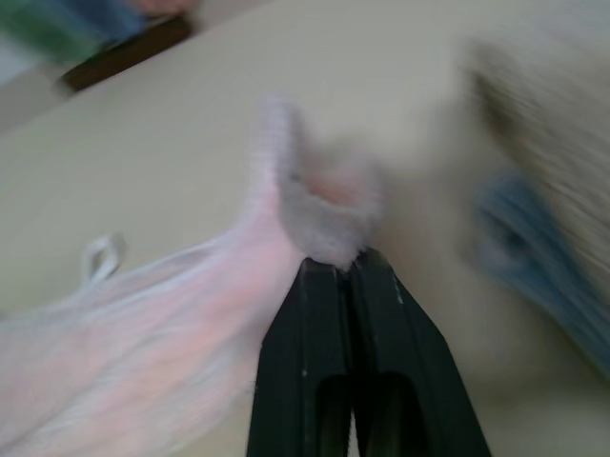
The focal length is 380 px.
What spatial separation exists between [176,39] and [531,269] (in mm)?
418

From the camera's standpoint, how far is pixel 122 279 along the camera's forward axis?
23.5cm

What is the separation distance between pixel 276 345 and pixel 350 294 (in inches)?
0.79

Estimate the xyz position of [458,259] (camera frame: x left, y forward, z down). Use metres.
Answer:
(-0.067, 0.157, 0.013)

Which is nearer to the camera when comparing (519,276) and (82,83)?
(519,276)

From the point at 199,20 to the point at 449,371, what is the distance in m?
0.458

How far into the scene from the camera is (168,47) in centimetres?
41.4

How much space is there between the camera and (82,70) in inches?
17.09

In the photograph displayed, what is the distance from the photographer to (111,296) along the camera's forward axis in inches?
9.03

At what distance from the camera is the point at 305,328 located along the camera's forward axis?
6.4 cm

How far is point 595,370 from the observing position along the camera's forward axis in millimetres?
122

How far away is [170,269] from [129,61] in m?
0.319

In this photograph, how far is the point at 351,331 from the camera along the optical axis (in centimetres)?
7.3

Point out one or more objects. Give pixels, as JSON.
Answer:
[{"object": "blue cloth", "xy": [534, 258]}]

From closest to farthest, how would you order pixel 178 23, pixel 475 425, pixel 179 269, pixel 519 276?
pixel 475 425, pixel 519 276, pixel 179 269, pixel 178 23

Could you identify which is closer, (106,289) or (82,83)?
(106,289)

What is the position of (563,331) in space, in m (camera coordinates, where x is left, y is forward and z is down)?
(-0.094, 0.132, 0.037)

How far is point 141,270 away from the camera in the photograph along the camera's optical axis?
23.4cm
